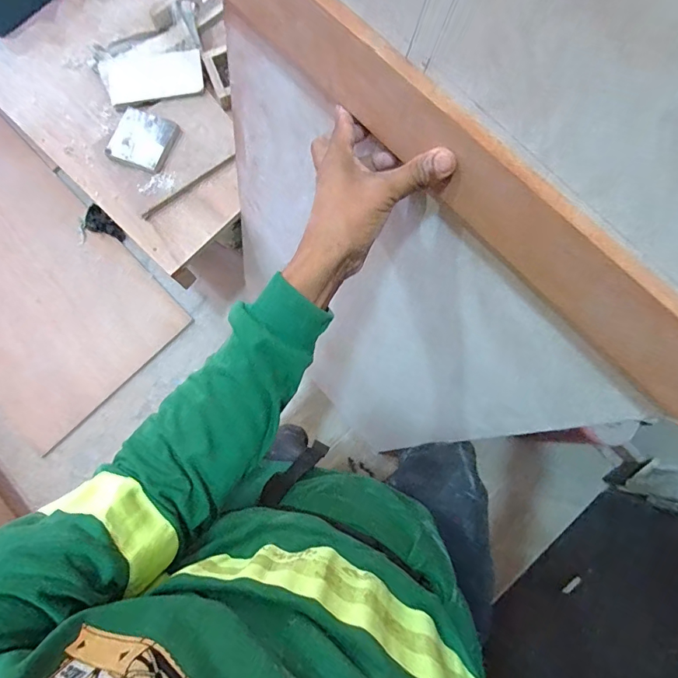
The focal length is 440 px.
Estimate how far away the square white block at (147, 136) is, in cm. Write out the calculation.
Edges: (114, 129), (170, 151)
True span: about 12.1 cm
Apparent span = sqrt((170 - 114)^2 + (151 - 129)^2) = 60 px
Distance from the camera = focal length * true span / apparent span = 440 * 12.1 / 60 = 88.7 cm
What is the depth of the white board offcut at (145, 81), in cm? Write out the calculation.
Edges: (103, 84), (202, 66)
True span: about 21.4 cm
Apparent span = sqrt((202 - 103)^2 + (84 - 66)^2) = 101 px
Distance from the camera = focal length * true span / apparent span = 440 * 21.4 / 101 = 93.2 cm
